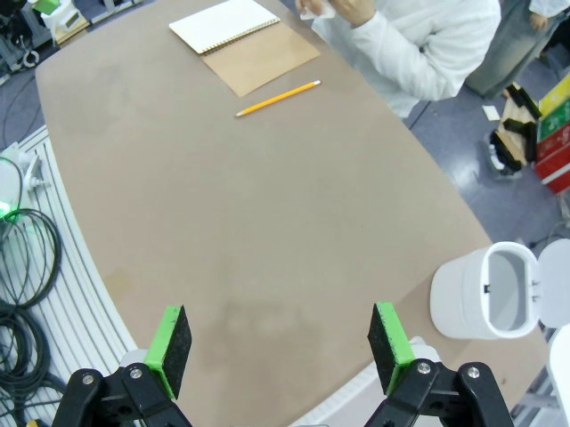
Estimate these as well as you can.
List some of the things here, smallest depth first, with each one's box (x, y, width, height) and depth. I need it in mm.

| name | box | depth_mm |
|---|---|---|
| white trash bin | [430, 239, 140, 100] | 440 |
| spiral notebook | [169, 0, 151, 96] | 598 |
| red box | [534, 144, 36, 36] | 1525 |
| red box | [537, 123, 33, 39] | 1526 |
| red box | [547, 171, 23, 23] | 1625 |

